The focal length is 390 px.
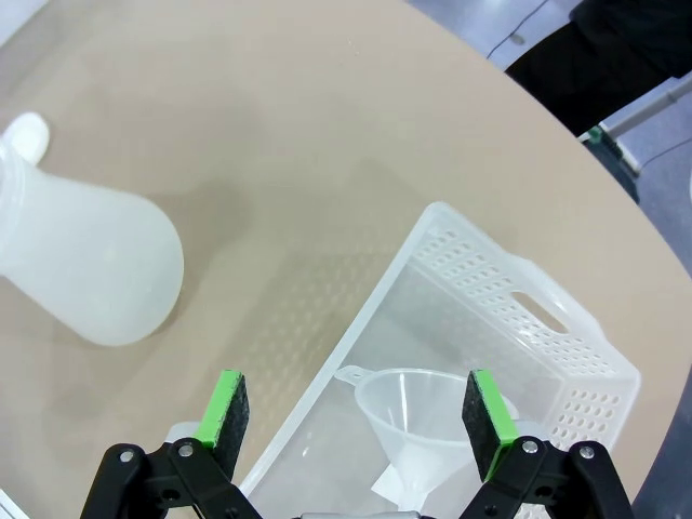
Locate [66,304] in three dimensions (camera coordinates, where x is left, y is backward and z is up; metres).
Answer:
(0.140, -0.157, -0.019)

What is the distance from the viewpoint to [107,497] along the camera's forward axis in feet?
0.22

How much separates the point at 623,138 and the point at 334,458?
1.92 m

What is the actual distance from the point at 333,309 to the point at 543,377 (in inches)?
7.34

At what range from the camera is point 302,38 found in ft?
0.99

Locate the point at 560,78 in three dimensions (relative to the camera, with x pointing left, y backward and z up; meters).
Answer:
(-0.415, -0.627, 0.367)

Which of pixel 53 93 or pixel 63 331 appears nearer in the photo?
pixel 63 331

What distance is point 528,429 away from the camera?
9.5cm

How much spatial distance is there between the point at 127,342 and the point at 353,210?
0.19 m

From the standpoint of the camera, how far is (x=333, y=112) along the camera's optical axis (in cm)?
29.5

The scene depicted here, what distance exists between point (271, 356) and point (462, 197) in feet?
0.63

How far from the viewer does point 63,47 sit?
0.26m

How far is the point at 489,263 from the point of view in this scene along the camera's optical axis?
224 millimetres

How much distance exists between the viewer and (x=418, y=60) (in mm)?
319

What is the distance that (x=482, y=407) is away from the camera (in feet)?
0.37

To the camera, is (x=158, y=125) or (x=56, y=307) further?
(x=158, y=125)

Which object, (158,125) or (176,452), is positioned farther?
(158,125)
